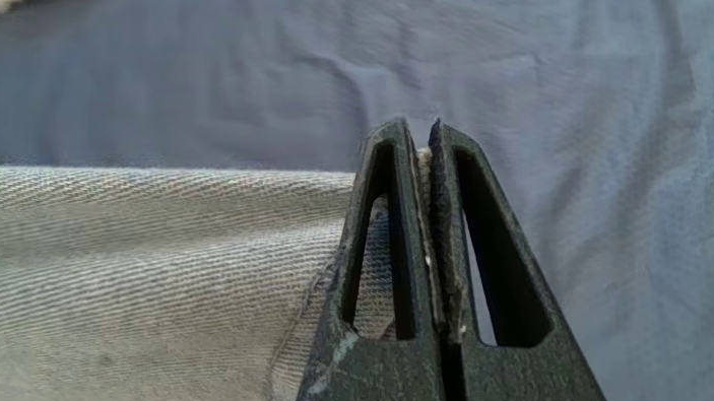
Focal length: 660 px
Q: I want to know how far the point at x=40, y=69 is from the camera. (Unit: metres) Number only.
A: 0.741
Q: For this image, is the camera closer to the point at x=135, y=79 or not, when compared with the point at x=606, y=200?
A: No
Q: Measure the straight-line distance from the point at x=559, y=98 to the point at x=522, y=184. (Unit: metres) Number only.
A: 0.092
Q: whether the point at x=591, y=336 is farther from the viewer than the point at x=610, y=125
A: No
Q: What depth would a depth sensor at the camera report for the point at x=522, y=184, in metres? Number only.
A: 0.534
